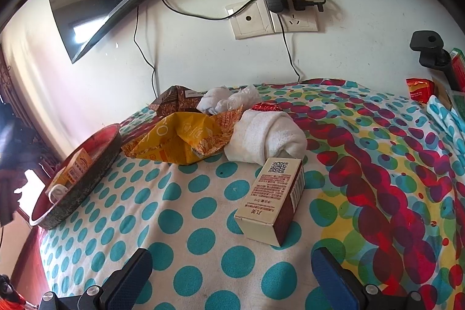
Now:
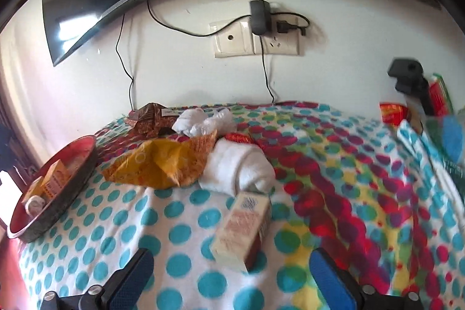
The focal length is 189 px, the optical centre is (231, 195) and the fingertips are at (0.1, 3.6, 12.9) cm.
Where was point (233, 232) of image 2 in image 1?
[261, 198]
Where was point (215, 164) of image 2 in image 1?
[242, 132]
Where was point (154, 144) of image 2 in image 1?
[177, 116]
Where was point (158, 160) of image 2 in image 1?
[182, 133]
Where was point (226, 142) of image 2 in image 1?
[253, 111]
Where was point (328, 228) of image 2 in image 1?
[368, 197]
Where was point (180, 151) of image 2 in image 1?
[204, 121]
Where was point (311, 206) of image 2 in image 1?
[348, 173]
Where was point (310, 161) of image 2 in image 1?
[343, 132]
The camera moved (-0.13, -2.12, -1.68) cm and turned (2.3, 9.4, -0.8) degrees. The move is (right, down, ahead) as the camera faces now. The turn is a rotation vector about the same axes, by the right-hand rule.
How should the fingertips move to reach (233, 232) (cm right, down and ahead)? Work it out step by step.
Same point in image 1: (261, 198)
Lens distortion: small
With the camera's turn undone = (261, 198) rotated by (-2.3, -9.4, 0.8) degrees = (230, 206)
Parallax in y = 206 - 232 = -26 px
Pixels from centre = 206 - 195 = 11 px
Depth = (focal length × move down - pixels from centre × move ahead) / parallax = (189 × (-2.12) - 11 × (-1.68)) / (-26) = (-400.68 - (-18.48)) / (-26) = -382.2 / (-26) = 14.7 cm
Right of the camera = (x - centre x) × depth / focal length = (233 - 231) × 14.7 / 189 = 0.2 cm
Down from the camera = (y - centre y) × depth / focal length = (232 - 195) × 14.7 / 189 = 2.9 cm
Offset = (right, down, depth) - fingertips = (0.2, 2.9, 14.7) - (0.1, 3.6, 12.9) = (0.1, -0.7, 1.8) cm
Between the fingers? no
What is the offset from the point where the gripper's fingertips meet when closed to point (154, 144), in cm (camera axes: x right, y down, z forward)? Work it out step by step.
Same point in image 1: (177, 116)
Lens distortion: too large to triangulate
Estimated depth ≈ 19.0 cm
Right of the camera ≈ -8.4 cm
Down from the camera ≈ -5.6 cm
Offset = (right, down, depth) - fingertips = (-8.4, -5.6, 19.0) - (0.1, 3.6, 12.9) = (-8.5, -9.2, 6.1) cm
Between the fingers? no
